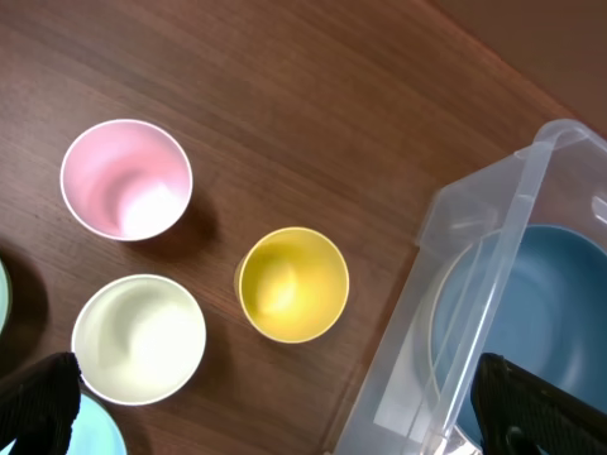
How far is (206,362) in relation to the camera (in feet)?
1.081

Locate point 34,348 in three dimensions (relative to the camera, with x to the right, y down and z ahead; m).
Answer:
(-0.200, 0.090, 0.291)

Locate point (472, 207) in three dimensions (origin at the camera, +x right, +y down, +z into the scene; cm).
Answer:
(13.8, -1.6, 34.5)

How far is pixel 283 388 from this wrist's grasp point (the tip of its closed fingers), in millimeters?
273

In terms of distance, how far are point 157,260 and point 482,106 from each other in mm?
369

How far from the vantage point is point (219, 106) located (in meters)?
0.358

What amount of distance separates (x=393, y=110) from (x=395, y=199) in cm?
9.0

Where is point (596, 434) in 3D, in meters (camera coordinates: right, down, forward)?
(0.043, 0.031, 0.063)

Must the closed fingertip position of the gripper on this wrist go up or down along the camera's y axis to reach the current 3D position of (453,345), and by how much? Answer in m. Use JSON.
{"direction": "down", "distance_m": 0.042}

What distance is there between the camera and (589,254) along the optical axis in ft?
1.246

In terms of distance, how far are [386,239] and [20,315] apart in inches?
12.25

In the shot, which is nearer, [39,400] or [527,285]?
[39,400]

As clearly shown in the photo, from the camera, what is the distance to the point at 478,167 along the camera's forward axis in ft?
1.444

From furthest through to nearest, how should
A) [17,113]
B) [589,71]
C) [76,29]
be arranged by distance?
[589,71] → [76,29] → [17,113]

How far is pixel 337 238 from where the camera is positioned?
379 mm

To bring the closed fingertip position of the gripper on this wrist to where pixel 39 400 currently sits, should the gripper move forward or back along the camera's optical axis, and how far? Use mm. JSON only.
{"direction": "back", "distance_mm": 18}

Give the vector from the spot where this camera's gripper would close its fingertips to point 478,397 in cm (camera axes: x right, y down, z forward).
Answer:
(4.7, 0.5, 0.1)

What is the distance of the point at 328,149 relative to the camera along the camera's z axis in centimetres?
38.6

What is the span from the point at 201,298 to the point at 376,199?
186mm

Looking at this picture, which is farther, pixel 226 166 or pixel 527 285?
pixel 527 285

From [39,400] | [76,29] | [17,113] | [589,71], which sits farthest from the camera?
[589,71]

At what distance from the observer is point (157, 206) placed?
328 millimetres

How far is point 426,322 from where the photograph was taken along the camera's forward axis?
1.140ft

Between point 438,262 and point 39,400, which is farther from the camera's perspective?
point 438,262

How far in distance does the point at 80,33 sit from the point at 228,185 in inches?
6.86

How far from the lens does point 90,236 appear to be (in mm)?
312

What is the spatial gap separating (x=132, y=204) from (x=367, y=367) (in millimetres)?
249
